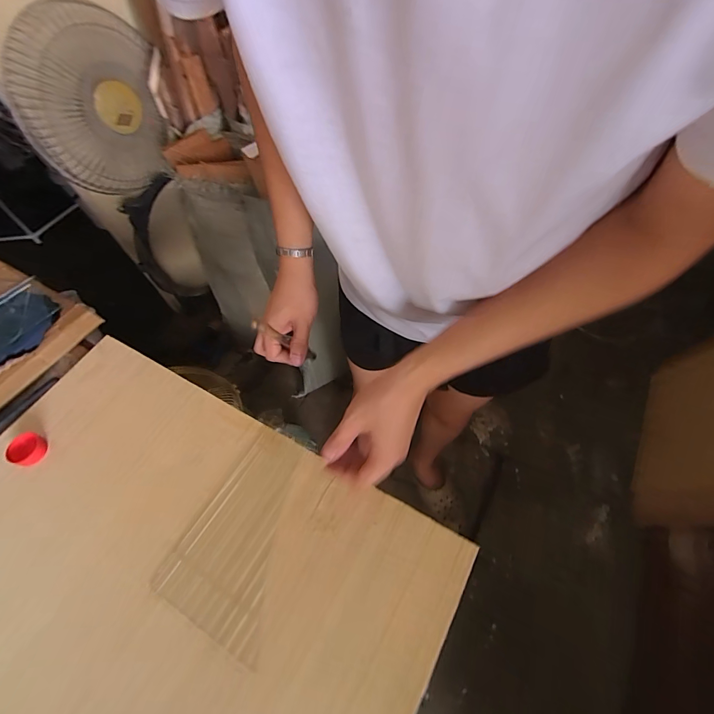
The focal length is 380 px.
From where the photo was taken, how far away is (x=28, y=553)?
443mm

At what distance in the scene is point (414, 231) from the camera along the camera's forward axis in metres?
0.276

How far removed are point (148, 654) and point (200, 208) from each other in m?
1.016

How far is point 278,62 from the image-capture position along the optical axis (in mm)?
213

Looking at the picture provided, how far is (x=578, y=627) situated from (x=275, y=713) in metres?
0.886

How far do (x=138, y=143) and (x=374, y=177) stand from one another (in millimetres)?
1154

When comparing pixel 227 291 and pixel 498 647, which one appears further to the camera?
pixel 227 291

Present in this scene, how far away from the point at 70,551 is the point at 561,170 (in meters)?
0.595

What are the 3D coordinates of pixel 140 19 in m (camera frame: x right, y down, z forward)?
(-0.574, -0.896, 1.004)

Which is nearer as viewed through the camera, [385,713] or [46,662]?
[385,713]

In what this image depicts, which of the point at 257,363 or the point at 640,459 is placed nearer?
the point at 640,459

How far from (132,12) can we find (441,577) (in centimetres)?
144.7

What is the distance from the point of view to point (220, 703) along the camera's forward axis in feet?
1.132

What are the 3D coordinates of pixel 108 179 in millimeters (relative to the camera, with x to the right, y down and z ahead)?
(-691, -493, 1048)

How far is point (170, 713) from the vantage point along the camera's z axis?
0.347 m

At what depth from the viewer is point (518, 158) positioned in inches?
7.47

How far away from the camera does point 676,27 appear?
0.133m

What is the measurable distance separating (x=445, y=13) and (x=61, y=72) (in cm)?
116.9

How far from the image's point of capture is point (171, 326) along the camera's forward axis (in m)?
2.091

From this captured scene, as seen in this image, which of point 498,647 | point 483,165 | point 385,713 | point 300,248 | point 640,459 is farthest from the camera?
point 640,459

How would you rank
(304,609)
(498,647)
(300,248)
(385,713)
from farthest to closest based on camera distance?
(498,647) → (300,248) → (304,609) → (385,713)

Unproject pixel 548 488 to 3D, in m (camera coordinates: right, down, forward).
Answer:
(0.558, 0.383, 1.099)

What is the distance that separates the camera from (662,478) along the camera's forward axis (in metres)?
0.982
